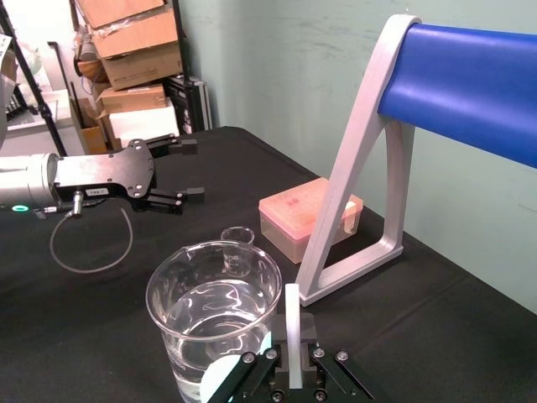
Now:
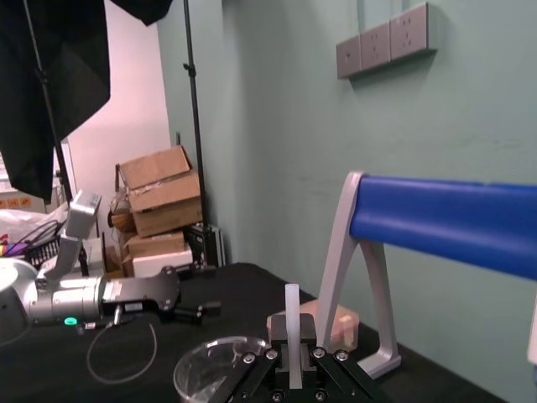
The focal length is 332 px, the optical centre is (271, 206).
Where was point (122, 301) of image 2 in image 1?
[81, 186]
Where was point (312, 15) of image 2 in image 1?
out of view
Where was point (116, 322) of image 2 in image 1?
[76, 212]
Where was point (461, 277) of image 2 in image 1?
[474, 156]
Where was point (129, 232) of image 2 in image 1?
[102, 82]
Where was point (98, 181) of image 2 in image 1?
[53, 15]
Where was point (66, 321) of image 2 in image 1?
[15, 208]
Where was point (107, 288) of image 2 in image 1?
[60, 168]
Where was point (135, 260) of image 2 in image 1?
[112, 116]
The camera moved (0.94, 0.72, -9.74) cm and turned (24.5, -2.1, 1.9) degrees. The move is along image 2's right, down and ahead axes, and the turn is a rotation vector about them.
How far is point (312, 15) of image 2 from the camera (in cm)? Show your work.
Match in image 1: out of view, so can't triangulate
Estimated depth ≈ 96.6 cm
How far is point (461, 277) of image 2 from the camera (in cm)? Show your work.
Match in image 1: (474, 156)
Lens distortion: small
Corrected for the turn = (474, 156) rotated by (-24.5, 2.1, -1.9) degrees = (497, 294)
Parallax in x = 497 - 461 = 36 px
Pixels from centre = 497 - 271 = 226 px
Depth = (focal length · move right - pixels from centre · move ahead) / parallax = (332 · 0.94 - 226 · (-9.74)) / 36 = (312.08 - (-2201.24)) / 36 = 2513.32 / 36 = 69.8 cm
